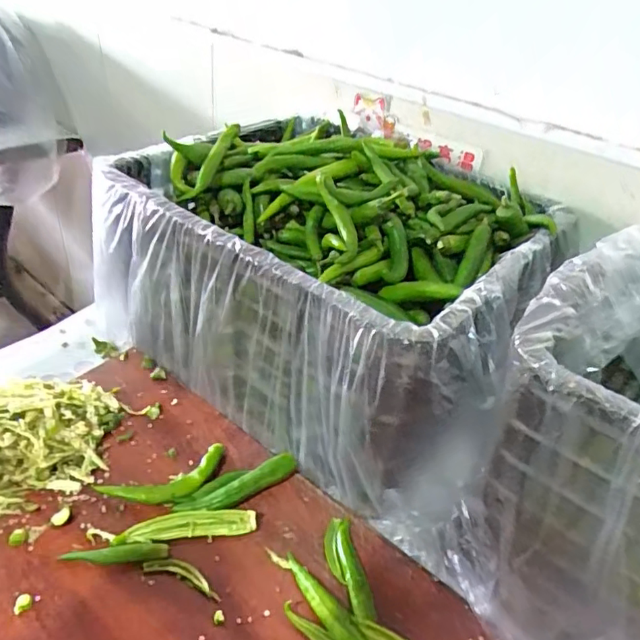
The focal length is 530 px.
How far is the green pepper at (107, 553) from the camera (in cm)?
50.5
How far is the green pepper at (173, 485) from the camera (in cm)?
56.7
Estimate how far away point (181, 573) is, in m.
0.495
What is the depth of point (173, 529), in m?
0.525
